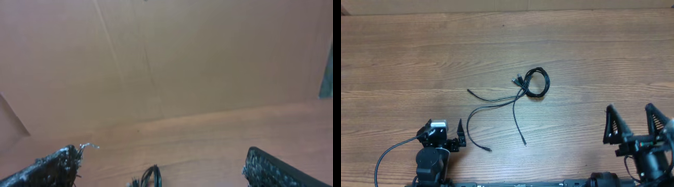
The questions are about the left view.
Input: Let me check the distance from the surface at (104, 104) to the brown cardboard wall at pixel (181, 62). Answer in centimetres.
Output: 43.4 centimetres.
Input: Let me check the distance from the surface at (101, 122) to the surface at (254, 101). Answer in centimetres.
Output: 75.6 centimetres.
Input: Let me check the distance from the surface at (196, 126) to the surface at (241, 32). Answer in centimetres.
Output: 40.7 centimetres.
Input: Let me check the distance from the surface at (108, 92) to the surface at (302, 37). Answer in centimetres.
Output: 80.8 centimetres.
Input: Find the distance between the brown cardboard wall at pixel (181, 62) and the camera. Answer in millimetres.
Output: 692 millimetres.
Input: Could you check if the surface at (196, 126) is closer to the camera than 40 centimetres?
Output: No.
